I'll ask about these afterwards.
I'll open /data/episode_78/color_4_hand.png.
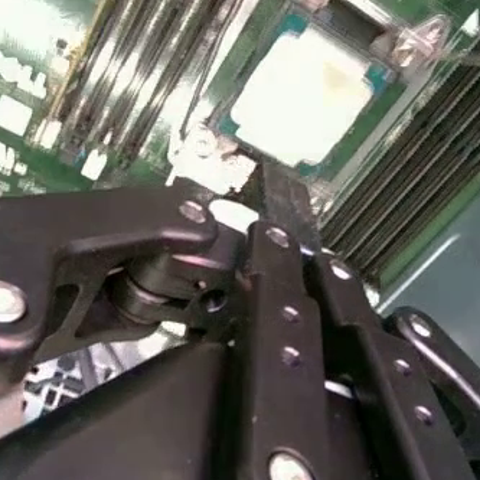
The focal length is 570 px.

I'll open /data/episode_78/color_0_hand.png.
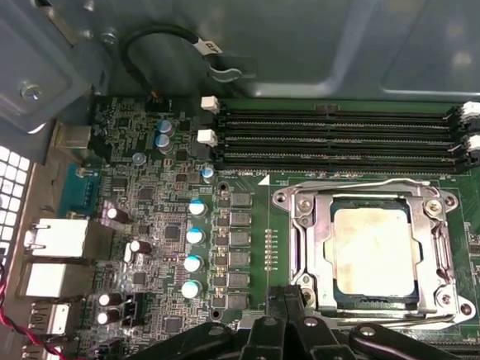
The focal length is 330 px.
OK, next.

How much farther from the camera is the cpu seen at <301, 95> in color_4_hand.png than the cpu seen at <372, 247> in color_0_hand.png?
5.0cm
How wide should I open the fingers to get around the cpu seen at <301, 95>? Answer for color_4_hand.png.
4.4cm
